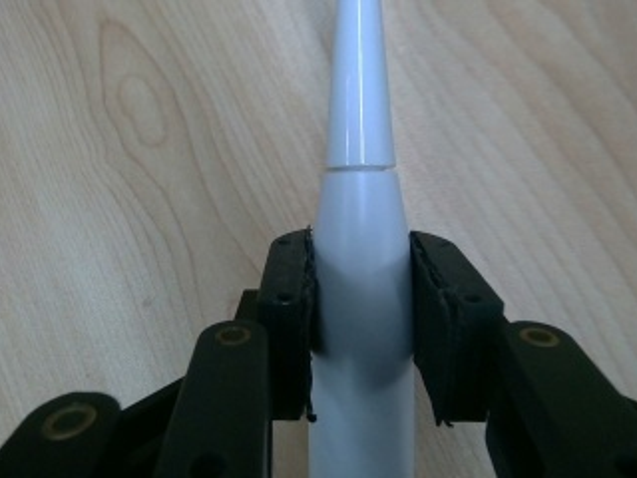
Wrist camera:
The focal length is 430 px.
The depth of the white tapered toothbrush-like handle at (359,120) is 0.087 m.
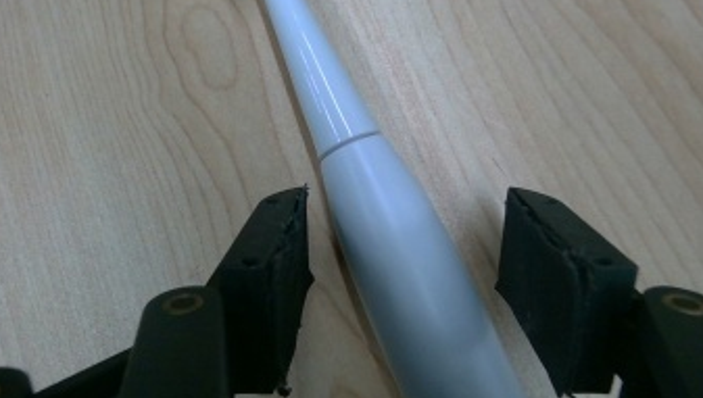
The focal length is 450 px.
The depth of pixel (558,280) is 0.073 m.
